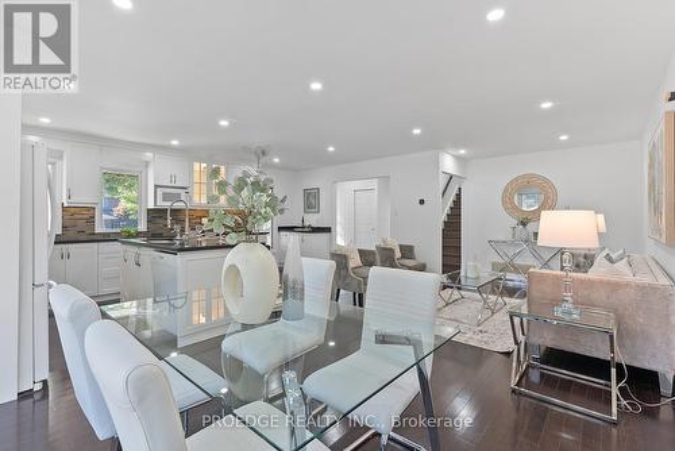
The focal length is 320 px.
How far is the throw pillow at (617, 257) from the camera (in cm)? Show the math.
Edges: (604, 257), (627, 254)
Actual size ~ 23.8 cm
Size in the image = sqrt((627 - 604)**2 + (257 - 254)**2) = 23 px
Depth = focal length * actual size / size in the image = 320 * 23.8 / 23 = 331.1 cm
